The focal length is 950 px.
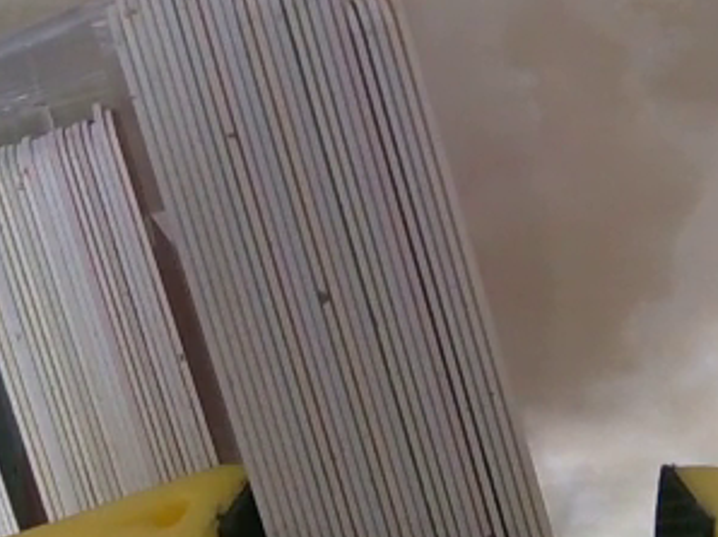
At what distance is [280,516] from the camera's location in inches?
3.38

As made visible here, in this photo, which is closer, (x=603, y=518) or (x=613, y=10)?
(x=613, y=10)

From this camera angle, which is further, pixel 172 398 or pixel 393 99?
pixel 172 398

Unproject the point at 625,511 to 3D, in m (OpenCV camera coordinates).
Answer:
(0.044, 0.040, 0.156)

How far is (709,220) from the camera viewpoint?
0.14 m

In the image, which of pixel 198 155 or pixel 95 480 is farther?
pixel 95 480

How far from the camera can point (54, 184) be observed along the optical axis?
98 millimetres

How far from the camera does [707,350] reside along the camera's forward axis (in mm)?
145

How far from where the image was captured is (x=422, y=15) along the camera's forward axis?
0.482 ft

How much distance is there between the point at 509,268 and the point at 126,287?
7.1 centimetres

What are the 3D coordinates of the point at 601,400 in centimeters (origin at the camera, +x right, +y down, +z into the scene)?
(3.9, 2.1, 15.3)

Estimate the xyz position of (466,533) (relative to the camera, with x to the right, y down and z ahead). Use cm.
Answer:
(1.0, 2.3, 8.6)

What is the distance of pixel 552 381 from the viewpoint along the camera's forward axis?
0.15 metres

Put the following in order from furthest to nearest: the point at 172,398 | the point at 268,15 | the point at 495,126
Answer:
the point at 495,126, the point at 172,398, the point at 268,15

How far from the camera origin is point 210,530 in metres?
0.08

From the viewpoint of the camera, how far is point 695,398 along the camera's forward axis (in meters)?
0.15

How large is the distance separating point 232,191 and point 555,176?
3.06 inches

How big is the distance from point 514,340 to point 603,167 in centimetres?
3.2

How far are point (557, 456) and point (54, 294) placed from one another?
90 mm

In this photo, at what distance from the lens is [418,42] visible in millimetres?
148

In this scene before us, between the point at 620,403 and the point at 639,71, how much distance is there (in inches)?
2.09

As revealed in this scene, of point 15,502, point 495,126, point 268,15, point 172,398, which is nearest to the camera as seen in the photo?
point 268,15
